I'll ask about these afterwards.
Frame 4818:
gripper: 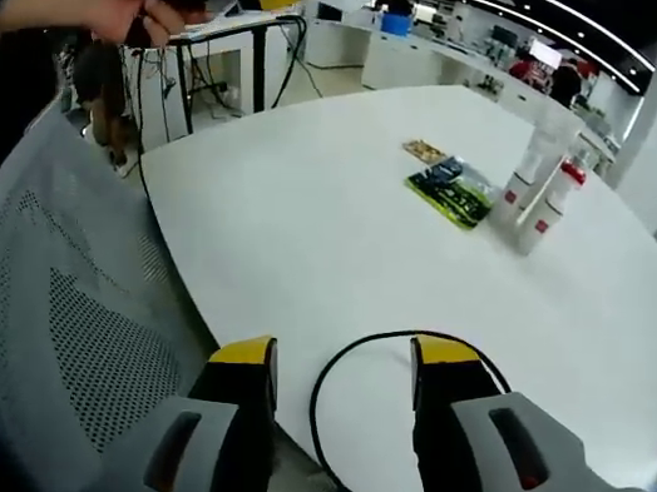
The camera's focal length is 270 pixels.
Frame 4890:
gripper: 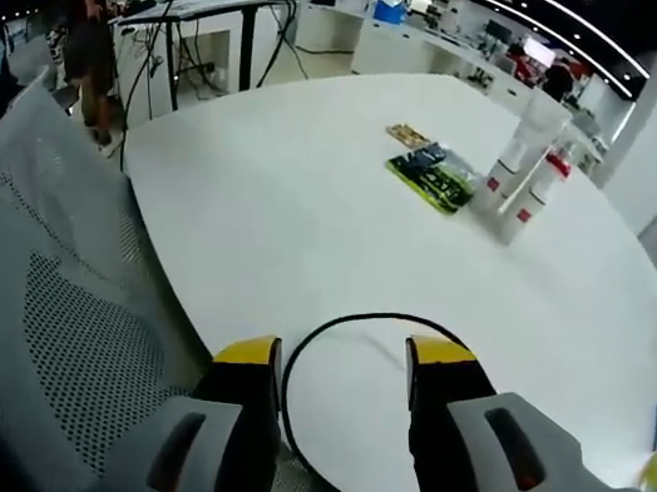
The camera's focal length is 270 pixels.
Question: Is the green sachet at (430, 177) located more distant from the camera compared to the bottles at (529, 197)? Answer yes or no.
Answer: Yes

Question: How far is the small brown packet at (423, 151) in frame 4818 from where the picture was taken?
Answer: 16.8 inches

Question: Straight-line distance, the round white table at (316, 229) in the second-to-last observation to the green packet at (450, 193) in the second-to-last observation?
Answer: 8.3 inches

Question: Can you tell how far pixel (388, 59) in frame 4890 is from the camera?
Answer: 89.6 inches

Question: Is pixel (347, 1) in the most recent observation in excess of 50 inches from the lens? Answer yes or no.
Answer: Yes

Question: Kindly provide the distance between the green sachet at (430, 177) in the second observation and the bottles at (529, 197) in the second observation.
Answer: 5.9 inches

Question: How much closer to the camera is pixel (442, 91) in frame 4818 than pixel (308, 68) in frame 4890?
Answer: 70.4 inches

